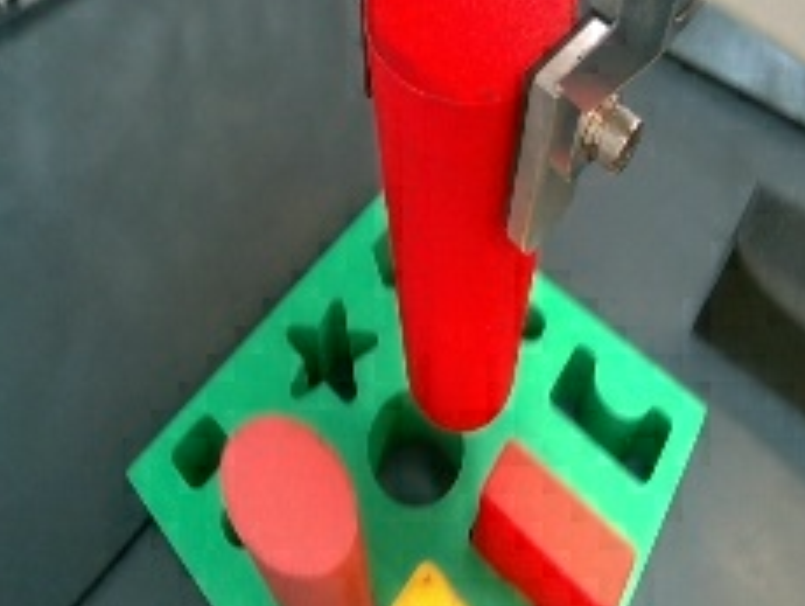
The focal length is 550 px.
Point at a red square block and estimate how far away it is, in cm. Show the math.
Position in the image: (530, 527)
Opposite edges: (512, 580), (586, 505)
Apparent size = √((586 − 512)² + (580 − 505)²) = 105 px
Actual size ≈ 4.8 cm
Distance from the camera = focal length × actual size / apparent size = 550 × 4.8 / 105 = 25.1 cm
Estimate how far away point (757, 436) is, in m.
0.36
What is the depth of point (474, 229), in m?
0.14
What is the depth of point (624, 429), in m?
0.32
